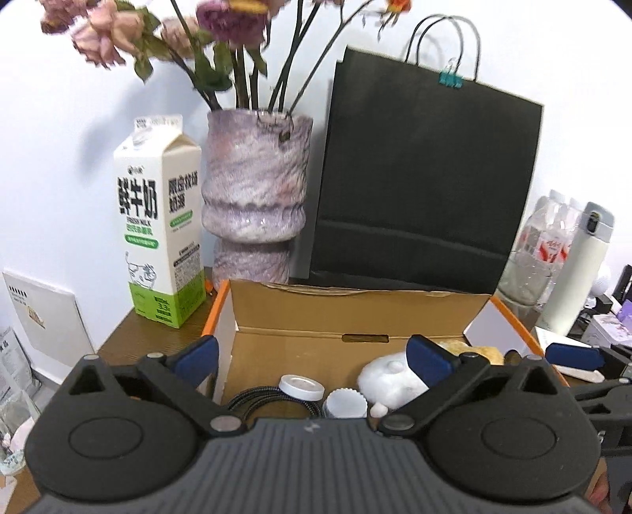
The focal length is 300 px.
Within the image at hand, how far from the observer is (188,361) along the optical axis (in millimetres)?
105

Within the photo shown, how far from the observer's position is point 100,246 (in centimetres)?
48.9

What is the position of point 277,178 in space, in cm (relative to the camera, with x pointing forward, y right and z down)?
(30.3, -3.9, -9.2)

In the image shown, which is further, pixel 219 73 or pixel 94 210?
pixel 94 210

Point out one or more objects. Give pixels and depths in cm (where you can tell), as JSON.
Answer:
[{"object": "ridged white cap", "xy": [345, 401], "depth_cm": 23.7}, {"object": "white lid", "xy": [301, 387], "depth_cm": 24.3}, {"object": "teal clip", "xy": [450, 79], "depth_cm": 26.1}, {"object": "milk carton", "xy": [162, 225], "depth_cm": 25.9}, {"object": "coiled dark cable", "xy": [268, 399]}, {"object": "white wall", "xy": [59, 118]}]

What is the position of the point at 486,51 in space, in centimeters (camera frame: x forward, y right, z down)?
(30.2, 26.2, -32.3)

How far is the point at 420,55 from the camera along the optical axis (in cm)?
32.2

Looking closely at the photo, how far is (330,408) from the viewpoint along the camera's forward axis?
232 millimetres

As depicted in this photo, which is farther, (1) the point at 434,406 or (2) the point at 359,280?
(2) the point at 359,280

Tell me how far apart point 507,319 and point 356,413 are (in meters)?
0.216

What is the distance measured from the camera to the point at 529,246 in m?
0.409

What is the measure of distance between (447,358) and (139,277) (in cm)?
31.5

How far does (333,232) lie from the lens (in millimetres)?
335

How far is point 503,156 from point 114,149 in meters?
0.589

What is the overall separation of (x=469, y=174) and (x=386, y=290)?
172mm

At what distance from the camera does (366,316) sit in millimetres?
331

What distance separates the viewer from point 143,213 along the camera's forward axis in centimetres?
25.6

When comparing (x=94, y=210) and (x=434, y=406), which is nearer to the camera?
(x=434, y=406)
